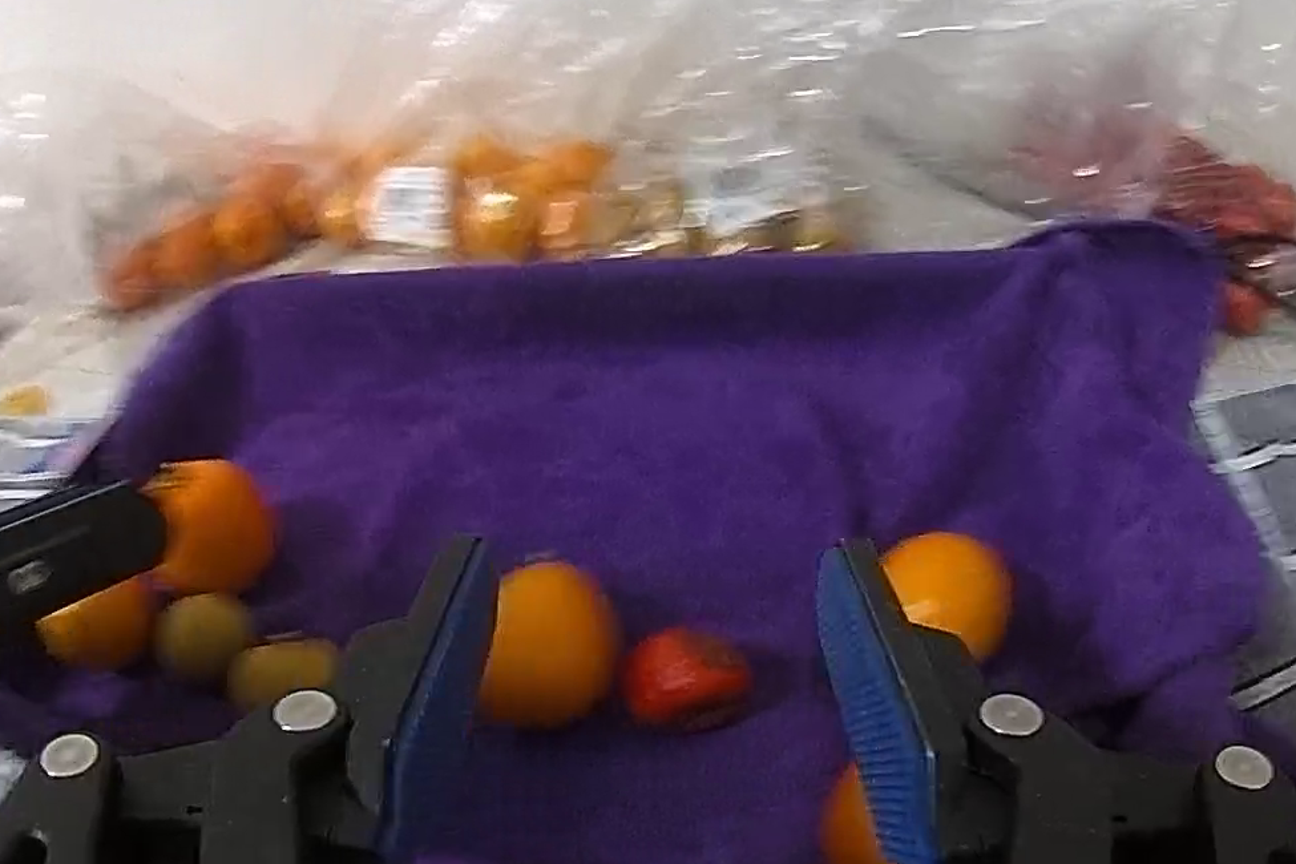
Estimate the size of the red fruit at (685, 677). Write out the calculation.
Physical size: about 2.8 cm
Edge pixels: (621, 674), (752, 682)
Apparent size = sqrt((752 - 621)^2 + (682 - 674)^2) = 131 px
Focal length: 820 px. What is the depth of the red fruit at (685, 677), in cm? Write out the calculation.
Distance from the camera = focal length * physical size / apparent size = 820 * 2.8 / 131 = 17.5 cm
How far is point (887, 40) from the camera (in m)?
0.26
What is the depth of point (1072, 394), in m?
0.20
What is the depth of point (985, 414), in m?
0.21
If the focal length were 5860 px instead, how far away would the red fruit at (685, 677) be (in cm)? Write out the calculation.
Distance from the camera = focal length * physical size / apparent size = 5860 * 2.8 / 131 = 125.3 cm
